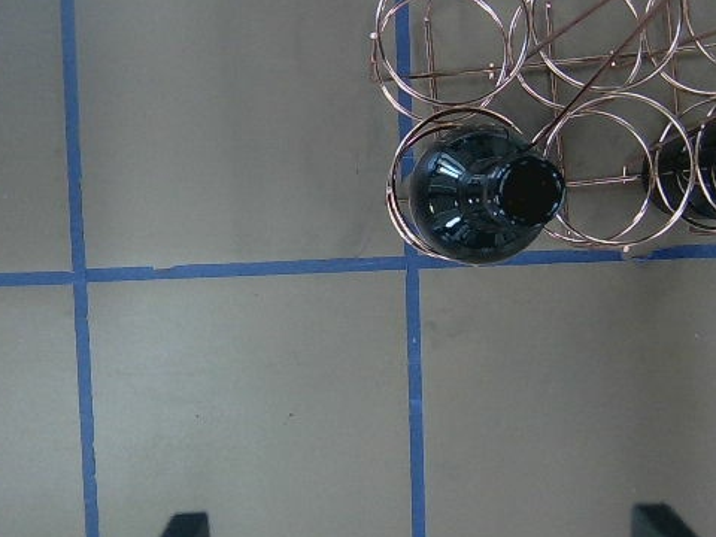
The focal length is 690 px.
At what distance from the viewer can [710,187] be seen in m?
0.38

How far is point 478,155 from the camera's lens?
1.076 ft

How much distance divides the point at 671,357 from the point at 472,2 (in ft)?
0.98

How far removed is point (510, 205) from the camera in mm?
247

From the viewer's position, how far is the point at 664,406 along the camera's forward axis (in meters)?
0.51

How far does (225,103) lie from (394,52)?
128 millimetres

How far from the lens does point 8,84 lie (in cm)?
50.6

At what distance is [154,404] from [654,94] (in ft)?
1.41

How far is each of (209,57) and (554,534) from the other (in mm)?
435

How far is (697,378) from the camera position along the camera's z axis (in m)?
0.50

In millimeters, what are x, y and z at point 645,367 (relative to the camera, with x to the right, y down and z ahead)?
(212, 73, 505)

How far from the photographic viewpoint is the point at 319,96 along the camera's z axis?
50.1 centimetres

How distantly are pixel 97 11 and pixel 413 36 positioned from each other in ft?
0.75

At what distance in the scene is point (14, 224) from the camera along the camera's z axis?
1.677ft

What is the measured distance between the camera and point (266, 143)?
50.4cm

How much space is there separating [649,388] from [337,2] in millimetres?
363

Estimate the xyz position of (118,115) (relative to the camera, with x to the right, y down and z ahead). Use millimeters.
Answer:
(-175, -112, 505)

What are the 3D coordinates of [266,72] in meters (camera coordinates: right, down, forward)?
(-0.067, -0.142, 0.501)
